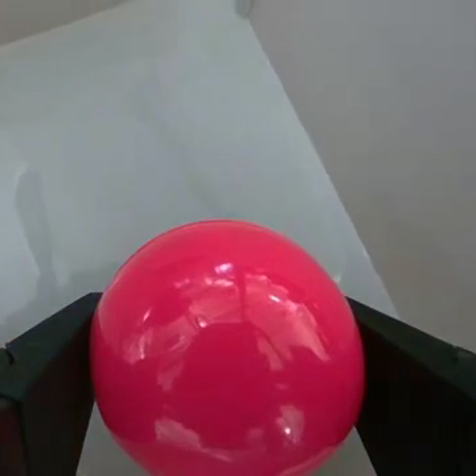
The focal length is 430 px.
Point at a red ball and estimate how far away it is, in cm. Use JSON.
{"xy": [228, 370], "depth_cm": 7.3}
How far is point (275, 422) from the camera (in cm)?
7.3
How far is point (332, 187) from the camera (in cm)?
14.6
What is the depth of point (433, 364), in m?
0.069
